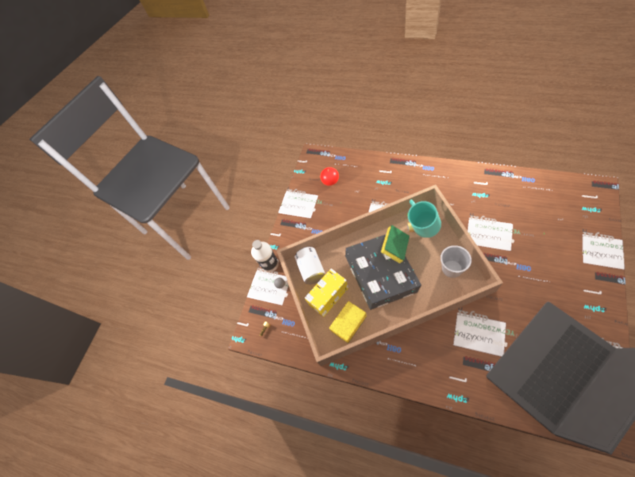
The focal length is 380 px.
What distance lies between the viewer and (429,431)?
162.1 cm

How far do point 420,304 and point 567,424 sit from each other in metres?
0.47

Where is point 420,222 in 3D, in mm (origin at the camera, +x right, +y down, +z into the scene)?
(352, -53, 1302)

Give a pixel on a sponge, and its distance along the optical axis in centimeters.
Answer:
(395, 244), 122.6 centimeters

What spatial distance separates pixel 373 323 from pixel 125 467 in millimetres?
1428

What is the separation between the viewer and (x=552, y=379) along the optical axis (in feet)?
3.44

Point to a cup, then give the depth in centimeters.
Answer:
(455, 261), 125.8 centimeters

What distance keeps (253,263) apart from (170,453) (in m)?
0.98

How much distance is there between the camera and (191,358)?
6.367 ft

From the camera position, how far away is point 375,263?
4.023ft

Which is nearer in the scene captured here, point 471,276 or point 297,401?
point 471,276

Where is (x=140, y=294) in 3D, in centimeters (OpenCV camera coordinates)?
(-101.0, 31.9, 216.7)

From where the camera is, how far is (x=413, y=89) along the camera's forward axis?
2.56 meters

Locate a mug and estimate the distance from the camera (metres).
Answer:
(424, 219), 1.300 metres

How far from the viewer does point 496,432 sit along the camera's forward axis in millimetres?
1580

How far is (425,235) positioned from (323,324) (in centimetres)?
44.5

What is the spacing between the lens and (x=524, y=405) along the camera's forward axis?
103.2cm

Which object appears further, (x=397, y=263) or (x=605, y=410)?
(x=397, y=263)

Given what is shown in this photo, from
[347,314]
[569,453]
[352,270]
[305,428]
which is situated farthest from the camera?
[569,453]

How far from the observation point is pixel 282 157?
2.47 metres
